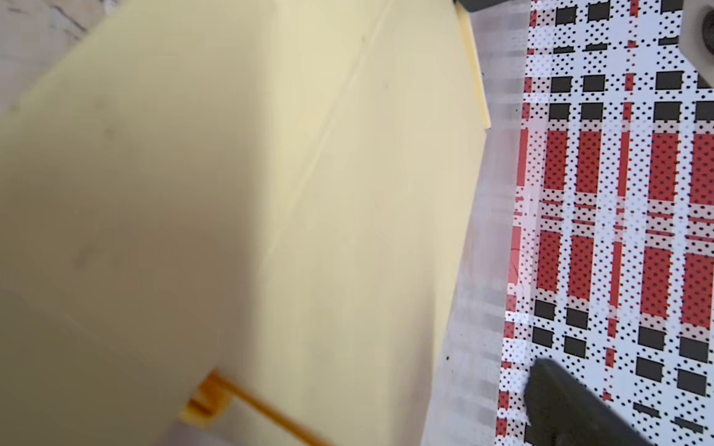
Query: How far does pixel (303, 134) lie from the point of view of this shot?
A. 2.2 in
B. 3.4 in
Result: B.
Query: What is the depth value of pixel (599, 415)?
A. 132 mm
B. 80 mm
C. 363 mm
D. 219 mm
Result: B.
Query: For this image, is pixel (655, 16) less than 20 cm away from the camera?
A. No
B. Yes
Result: A.
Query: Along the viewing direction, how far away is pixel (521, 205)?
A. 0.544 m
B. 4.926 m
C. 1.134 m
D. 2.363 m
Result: A.
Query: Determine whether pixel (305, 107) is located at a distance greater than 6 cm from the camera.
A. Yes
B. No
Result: A.
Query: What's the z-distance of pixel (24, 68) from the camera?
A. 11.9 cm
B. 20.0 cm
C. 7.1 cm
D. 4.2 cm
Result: C.
